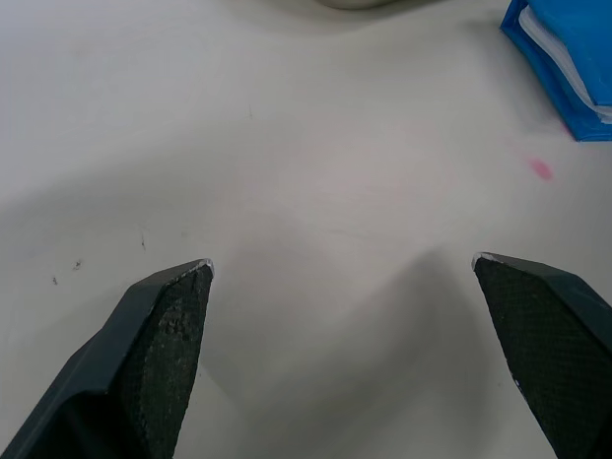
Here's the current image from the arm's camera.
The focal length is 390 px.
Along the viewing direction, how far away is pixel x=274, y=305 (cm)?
10.7
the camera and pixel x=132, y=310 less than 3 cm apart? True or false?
False
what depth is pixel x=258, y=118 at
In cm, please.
14.5
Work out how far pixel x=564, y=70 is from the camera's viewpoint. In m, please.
0.149
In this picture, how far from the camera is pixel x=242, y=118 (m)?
0.145
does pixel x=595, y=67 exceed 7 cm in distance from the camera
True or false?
True
